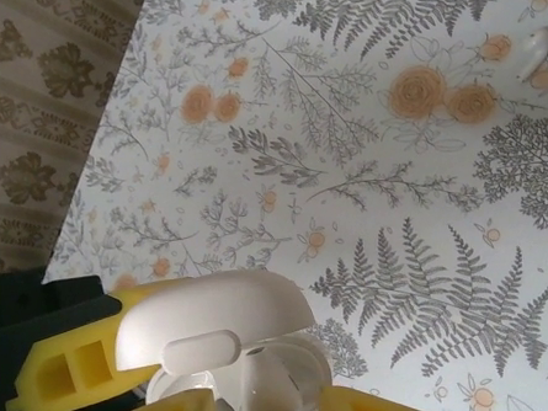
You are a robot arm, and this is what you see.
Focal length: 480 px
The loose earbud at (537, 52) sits 12.3 in from the camera.
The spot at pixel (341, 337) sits 13.6 in from the camera.
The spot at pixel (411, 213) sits 13.3 in from the camera.
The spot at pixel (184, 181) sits 18.3 in from the camera.
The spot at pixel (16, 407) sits 4.7 in from the camera.
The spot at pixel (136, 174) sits 20.0 in from the camera.
